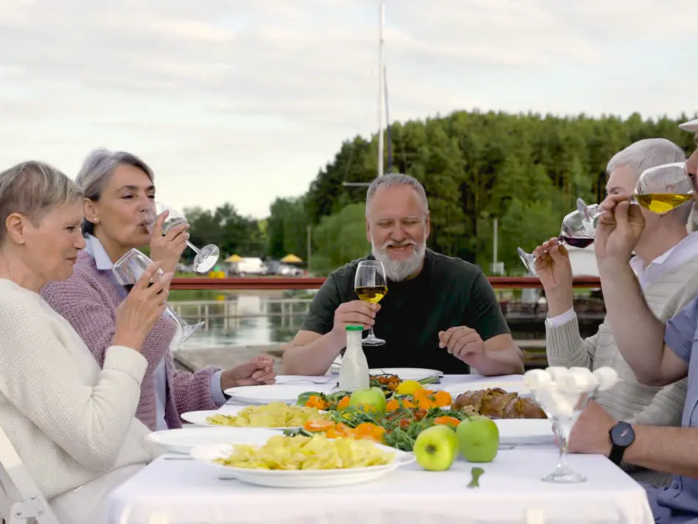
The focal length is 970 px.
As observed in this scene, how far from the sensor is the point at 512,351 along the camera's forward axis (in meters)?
3.12

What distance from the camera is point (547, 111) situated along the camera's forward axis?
69.9 meters

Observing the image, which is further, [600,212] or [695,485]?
[600,212]

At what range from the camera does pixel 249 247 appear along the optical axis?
205 ft

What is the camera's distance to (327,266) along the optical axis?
2409 inches

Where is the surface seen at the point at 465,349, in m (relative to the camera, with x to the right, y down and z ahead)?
(0.35, 0.26, 2.86)

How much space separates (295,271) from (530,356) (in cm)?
3529

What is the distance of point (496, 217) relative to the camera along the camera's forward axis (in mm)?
67371

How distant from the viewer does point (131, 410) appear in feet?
6.33

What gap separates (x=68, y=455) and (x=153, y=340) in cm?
62

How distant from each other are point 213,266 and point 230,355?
10398 millimetres

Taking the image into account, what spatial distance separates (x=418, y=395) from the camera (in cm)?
224

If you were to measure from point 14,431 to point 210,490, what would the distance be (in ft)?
2.17

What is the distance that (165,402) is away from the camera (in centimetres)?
305

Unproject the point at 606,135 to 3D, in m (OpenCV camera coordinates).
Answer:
(18.28, -9.02, 68.53)

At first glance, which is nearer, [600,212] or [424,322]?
[600,212]

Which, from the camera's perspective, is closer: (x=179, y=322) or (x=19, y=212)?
(x=19, y=212)

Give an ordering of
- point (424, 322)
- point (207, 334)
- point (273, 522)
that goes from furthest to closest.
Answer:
point (207, 334) > point (424, 322) > point (273, 522)

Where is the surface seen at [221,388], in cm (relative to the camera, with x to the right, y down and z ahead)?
(-40, 40, 305)

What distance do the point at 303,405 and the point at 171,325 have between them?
552 millimetres

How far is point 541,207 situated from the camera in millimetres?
66541

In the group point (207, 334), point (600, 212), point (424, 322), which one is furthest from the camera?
point (207, 334)

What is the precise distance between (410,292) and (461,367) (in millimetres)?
328
